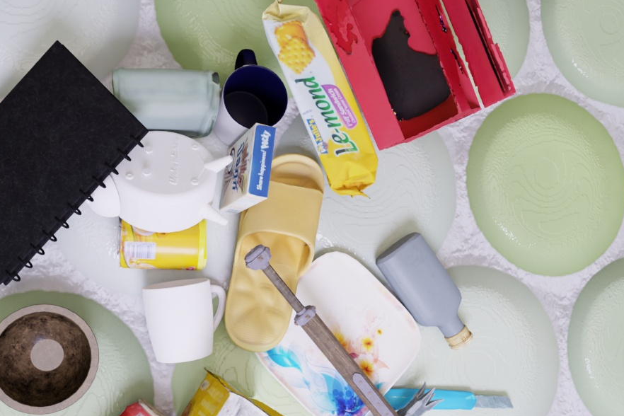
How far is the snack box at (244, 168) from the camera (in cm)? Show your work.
Edges: (254, 125), (241, 211)
True size ~ 10.3 cm
Size in the image = sqrt((254 - 241)**2 + (211 - 125)**2) = 87 px
Focal length ~ 650 px
Depth = focal length * true size / size in the image = 650 * 10.3 / 87 = 77.0 cm
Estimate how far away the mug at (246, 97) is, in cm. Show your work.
Edges: (243, 49), (243, 134)
True size ~ 10.5 cm
Size in the image = 134 - 49 = 85 px
Depth = focal length * true size / size in the image = 650 * 10.5 / 85 = 80.3 cm
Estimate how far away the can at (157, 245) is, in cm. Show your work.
Edges: (119, 245), (206, 245)
True size ~ 10.4 cm
Size in the image = 206 - 119 = 87 px
Depth = focal length * true size / size in the image = 650 * 10.4 / 87 = 77.7 cm
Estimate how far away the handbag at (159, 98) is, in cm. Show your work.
Edges: (112, 92), (219, 98)
True size ~ 12.8 cm
Size in the image = sqrt((219 - 112)**2 + (98 - 92)**2) = 107 px
Depth = focal length * true size / size in the image = 650 * 12.8 / 107 = 77.8 cm
